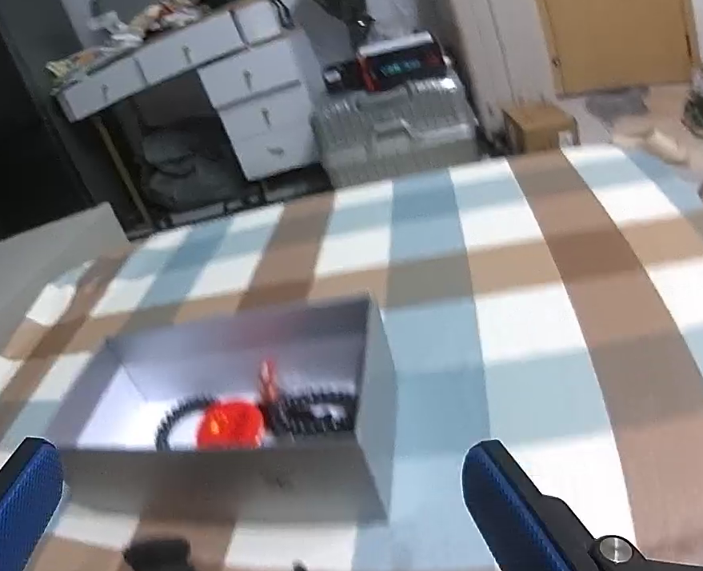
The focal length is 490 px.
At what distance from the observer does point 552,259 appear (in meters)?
0.339

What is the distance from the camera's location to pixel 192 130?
1909 millimetres

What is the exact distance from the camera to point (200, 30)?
1446mm

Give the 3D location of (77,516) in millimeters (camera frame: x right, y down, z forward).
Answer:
(-165, 145, 247)

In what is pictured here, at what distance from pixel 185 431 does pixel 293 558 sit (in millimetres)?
122

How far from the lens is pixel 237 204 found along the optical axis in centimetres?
184.0

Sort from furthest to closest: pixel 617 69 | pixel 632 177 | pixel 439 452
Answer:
pixel 617 69, pixel 632 177, pixel 439 452

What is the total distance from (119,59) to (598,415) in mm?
1838

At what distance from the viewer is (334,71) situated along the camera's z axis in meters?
1.453

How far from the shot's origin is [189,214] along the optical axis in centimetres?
194.4

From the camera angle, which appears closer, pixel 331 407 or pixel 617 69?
pixel 331 407

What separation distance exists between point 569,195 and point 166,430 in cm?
37.4

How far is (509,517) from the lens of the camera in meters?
0.088

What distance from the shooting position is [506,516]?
0.090 metres

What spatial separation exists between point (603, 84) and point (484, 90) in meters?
0.854

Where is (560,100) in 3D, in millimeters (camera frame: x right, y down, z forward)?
(931, -791, 1904)

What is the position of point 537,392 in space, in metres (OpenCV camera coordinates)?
(0.102, 0.056, 0.250)

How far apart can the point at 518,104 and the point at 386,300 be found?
1385 millimetres

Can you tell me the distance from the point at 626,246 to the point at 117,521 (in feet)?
1.266

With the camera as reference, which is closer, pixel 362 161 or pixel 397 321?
pixel 397 321

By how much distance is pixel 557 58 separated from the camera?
72.30 inches

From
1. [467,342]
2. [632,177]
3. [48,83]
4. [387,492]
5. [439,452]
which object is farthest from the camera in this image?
[48,83]

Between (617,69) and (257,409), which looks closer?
(257,409)
